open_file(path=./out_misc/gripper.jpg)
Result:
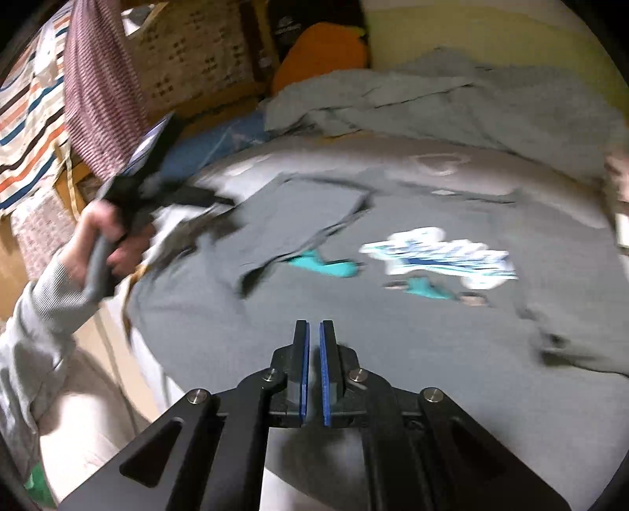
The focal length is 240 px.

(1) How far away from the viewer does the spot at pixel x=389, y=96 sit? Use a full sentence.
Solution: The distance between the lens and the spot at pixel x=389, y=96 is 546 mm.
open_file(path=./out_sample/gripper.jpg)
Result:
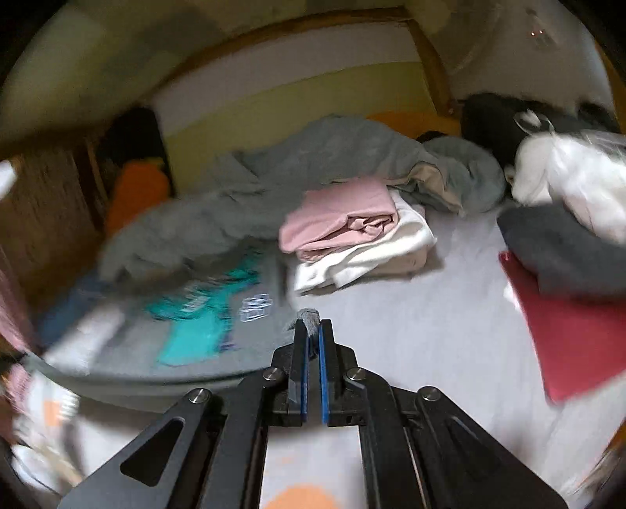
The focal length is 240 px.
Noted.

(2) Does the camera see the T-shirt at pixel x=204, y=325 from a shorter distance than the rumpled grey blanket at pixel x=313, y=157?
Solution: yes
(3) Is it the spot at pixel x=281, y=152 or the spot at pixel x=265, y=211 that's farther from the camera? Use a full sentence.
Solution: Of the spot at pixel x=281, y=152 and the spot at pixel x=265, y=211, the one sitting further away is the spot at pixel x=281, y=152.
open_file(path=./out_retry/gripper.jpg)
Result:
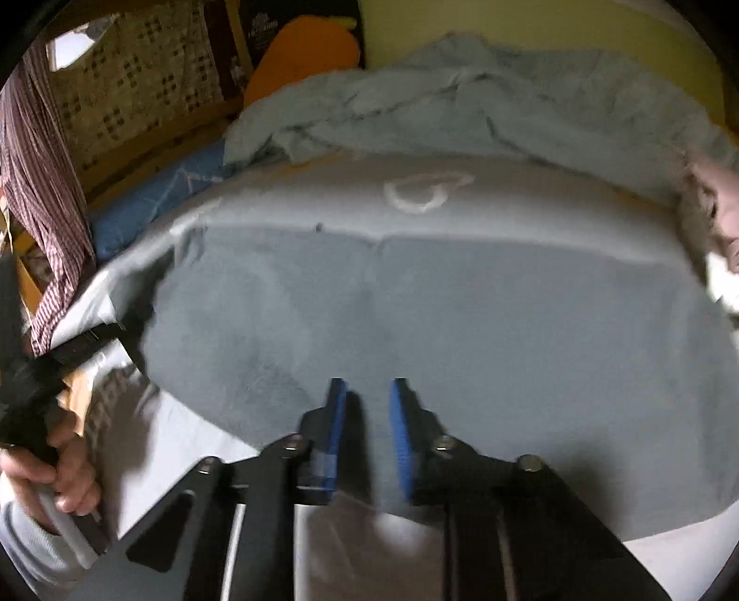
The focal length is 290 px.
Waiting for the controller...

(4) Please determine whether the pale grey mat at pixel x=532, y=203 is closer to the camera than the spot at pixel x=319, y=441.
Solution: no
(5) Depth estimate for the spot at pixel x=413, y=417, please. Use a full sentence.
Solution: From the lens, the spot at pixel x=413, y=417 is about 91 mm away.
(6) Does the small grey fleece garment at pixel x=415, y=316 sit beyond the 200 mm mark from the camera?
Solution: no
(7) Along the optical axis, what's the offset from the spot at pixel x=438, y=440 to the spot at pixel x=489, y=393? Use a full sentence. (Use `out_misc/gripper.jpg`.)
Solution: The depth gap between the spot at pixel x=438, y=440 and the farther spot at pixel x=489, y=393 is 47 mm.
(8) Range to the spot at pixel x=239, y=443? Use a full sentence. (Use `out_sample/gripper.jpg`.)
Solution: The spot at pixel x=239, y=443 has a depth from the camera of 47 mm.
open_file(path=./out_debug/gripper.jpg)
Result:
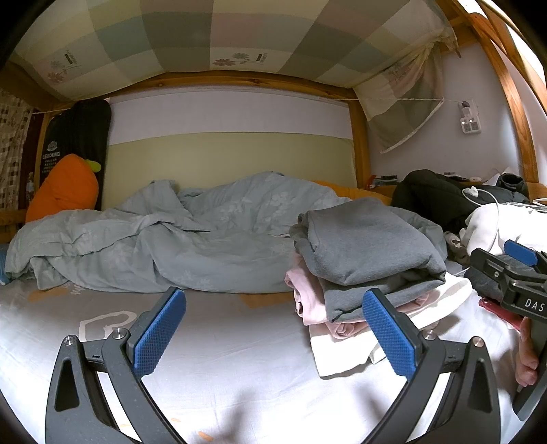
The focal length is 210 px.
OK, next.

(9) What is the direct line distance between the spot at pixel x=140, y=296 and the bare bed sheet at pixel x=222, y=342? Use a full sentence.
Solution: The spot at pixel x=140, y=296 and the bare bed sheet at pixel x=222, y=342 sit about 258 mm from each other.
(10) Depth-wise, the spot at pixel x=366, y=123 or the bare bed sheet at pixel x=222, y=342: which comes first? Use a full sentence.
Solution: Out of the spot at pixel x=366, y=123 and the bare bed sheet at pixel x=222, y=342, closest to the camera is the bare bed sheet at pixel x=222, y=342.
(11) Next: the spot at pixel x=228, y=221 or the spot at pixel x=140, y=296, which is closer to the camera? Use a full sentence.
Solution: Measured from the camera, the closer of the spot at pixel x=228, y=221 and the spot at pixel x=140, y=296 is the spot at pixel x=140, y=296.
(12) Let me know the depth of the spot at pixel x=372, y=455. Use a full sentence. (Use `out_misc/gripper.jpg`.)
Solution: The z-distance from the camera to the spot at pixel x=372, y=455 is 44 mm.
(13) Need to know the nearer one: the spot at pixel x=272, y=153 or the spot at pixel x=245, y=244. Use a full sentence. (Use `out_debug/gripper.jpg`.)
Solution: In the depth comparison of the spot at pixel x=272, y=153 and the spot at pixel x=245, y=244, the closer one is the spot at pixel x=245, y=244.
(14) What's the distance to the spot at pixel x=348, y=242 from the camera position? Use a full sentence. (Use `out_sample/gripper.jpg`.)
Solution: The camera is separated from the spot at pixel x=348, y=242 by 321 mm.
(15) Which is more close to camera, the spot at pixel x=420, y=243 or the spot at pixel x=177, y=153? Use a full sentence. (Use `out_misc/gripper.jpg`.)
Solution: From the camera's viewpoint, the closer of the spot at pixel x=420, y=243 and the spot at pixel x=177, y=153 is the spot at pixel x=420, y=243.
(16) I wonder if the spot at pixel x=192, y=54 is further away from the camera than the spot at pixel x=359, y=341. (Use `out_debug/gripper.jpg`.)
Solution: yes
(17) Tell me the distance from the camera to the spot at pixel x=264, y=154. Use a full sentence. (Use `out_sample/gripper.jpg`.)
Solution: The depth at the spot at pixel x=264, y=154 is 985 mm.
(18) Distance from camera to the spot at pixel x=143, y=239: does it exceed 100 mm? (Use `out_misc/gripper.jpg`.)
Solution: yes
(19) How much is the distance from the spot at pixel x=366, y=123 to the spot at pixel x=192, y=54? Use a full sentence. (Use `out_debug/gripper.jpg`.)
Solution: The vector from the spot at pixel x=366, y=123 to the spot at pixel x=192, y=54 has a length of 1051 mm.
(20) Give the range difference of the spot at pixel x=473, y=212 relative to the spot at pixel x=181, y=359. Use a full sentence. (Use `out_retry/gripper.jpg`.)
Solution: The front-to-back separation from the spot at pixel x=181, y=359 back to the spot at pixel x=473, y=212 is 103 mm.
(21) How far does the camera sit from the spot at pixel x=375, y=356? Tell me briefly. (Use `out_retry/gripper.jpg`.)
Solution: The depth of the spot at pixel x=375, y=356 is 149 mm.
